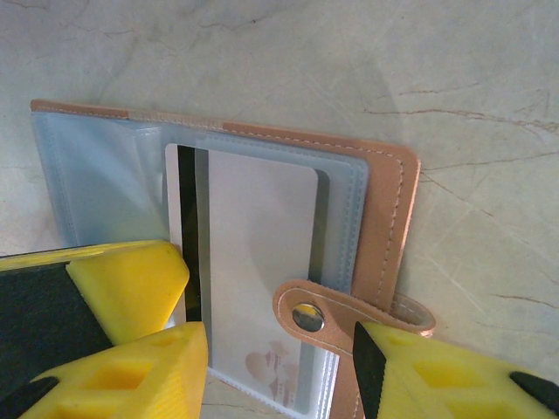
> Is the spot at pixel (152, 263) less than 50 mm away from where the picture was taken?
no
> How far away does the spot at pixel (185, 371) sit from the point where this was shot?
73 mm
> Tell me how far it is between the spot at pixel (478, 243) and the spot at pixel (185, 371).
74 mm
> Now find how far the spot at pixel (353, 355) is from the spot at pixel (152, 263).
66 mm
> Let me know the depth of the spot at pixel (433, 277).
90 mm
